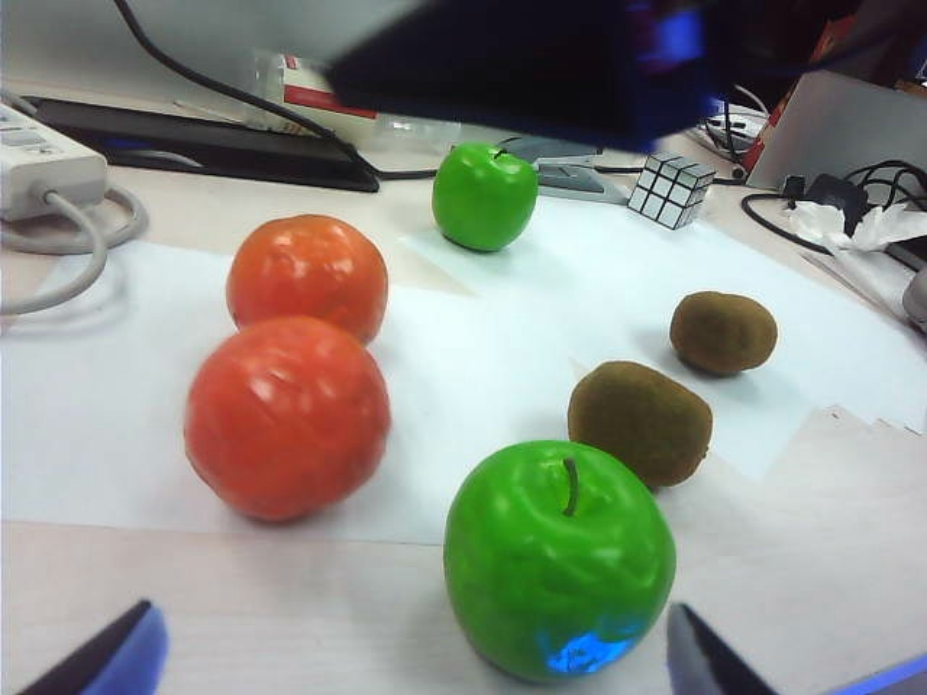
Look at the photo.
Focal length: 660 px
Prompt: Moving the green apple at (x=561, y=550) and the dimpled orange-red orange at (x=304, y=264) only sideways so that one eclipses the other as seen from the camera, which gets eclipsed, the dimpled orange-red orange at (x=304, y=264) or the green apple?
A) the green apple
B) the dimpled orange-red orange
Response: B

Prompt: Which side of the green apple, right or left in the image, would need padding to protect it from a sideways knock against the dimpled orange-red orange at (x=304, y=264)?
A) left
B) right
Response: A

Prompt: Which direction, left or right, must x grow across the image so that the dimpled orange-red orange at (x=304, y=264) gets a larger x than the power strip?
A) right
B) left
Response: A

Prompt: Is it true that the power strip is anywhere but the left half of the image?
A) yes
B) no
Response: B

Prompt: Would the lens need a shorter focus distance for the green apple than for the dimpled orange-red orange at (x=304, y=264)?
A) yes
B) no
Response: A

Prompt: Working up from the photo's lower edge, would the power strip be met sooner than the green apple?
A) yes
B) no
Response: B

